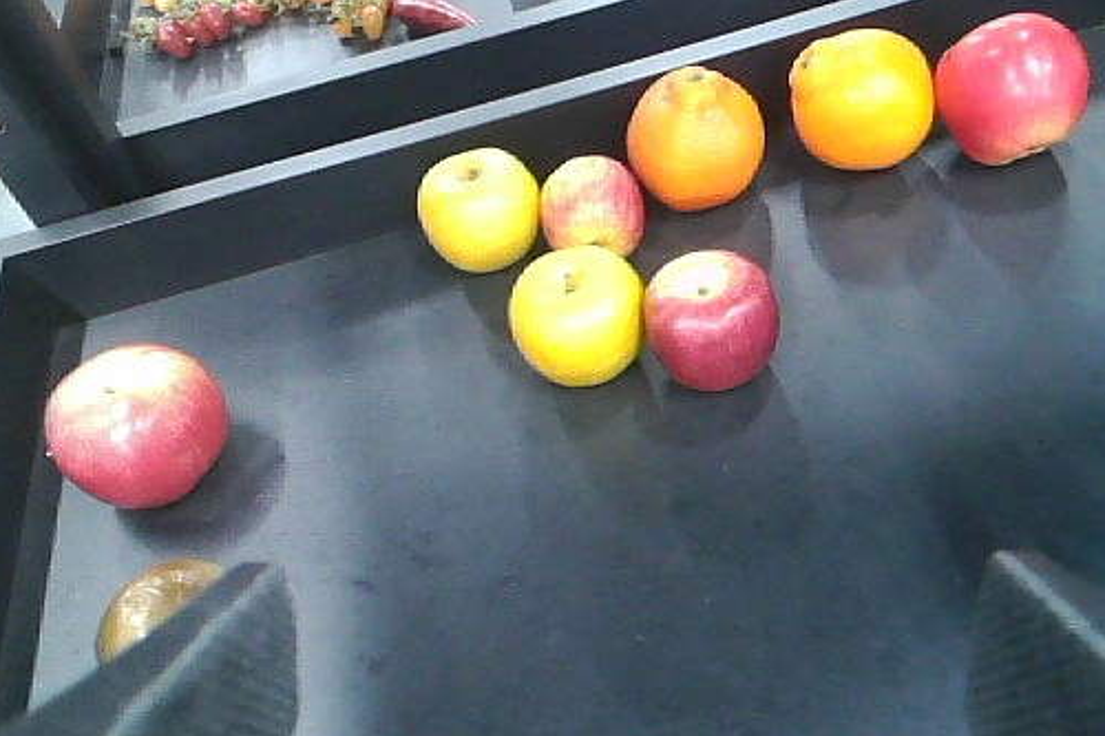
Operator: How broad is the round red apple located at x=140, y=416? (in inches)
Robot: 3.7 inches
